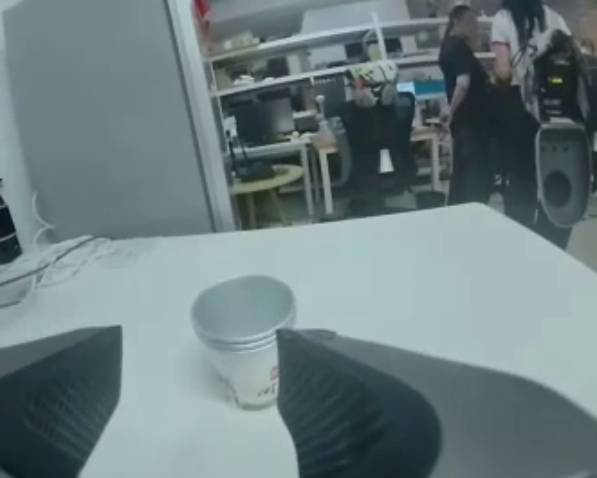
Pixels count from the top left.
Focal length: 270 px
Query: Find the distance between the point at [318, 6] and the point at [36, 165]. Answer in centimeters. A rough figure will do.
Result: Approx. 398 centimeters.
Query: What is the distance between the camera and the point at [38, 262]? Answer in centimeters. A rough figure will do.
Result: Approx. 46 centimeters.
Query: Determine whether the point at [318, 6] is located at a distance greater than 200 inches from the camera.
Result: No.
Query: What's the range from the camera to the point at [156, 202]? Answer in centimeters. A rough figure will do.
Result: Approx. 63 centimeters.
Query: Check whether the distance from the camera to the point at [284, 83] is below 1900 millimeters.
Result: No.
